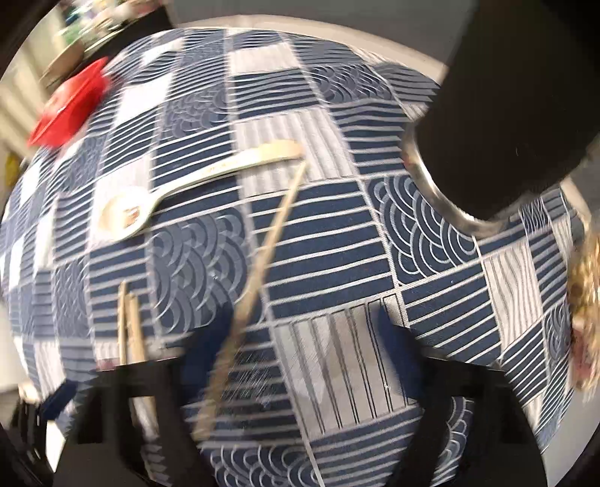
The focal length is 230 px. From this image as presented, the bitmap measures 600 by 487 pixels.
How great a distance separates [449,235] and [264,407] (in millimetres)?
159

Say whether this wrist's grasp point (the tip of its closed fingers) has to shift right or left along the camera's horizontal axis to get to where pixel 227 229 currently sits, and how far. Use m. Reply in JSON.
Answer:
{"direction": "left", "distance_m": 0.045}

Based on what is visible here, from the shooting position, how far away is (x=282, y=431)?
103mm

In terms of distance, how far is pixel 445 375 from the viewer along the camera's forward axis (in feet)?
0.205

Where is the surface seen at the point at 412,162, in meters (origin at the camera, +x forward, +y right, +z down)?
(0.142, 0.081, -0.062)

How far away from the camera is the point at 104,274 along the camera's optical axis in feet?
0.422

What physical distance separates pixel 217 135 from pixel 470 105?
172mm

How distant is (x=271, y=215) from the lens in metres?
0.137

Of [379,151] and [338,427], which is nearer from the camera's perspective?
[338,427]

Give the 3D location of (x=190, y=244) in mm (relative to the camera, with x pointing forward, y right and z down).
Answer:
(133, -68, -3)

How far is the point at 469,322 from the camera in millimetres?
116

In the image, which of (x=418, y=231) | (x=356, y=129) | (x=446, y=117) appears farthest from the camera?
(x=356, y=129)

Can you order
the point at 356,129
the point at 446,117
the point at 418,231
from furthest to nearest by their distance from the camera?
1. the point at 356,129
2. the point at 418,231
3. the point at 446,117

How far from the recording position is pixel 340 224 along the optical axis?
0.135 m

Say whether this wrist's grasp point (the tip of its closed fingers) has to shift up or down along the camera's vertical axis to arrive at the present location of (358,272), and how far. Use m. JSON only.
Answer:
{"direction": "up", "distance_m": 0.023}

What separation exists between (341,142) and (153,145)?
0.159 m

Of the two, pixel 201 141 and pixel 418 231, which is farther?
pixel 201 141

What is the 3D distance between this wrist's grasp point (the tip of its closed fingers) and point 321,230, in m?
0.049

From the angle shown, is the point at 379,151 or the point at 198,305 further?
the point at 379,151

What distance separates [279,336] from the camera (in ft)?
0.389

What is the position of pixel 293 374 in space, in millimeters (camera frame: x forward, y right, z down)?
(113, -3, 68)

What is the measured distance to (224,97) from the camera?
0.170m

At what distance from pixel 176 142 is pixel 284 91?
10.2cm

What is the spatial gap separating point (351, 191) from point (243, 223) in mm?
71

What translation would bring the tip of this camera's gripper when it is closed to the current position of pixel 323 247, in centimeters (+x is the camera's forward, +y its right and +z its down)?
(0.2, 1.2, -3.7)

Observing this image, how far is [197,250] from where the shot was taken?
0.132 metres

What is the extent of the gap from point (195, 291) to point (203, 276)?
0.010 metres
